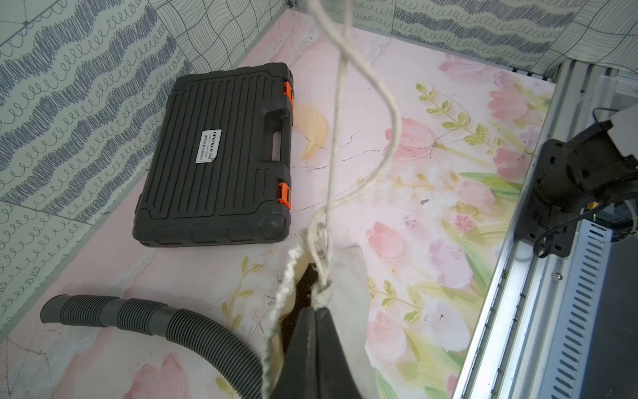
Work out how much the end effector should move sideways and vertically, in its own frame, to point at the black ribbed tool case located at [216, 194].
6.8 inches to the left; 3.5 inches down
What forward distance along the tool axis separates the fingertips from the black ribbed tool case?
11.3 inches
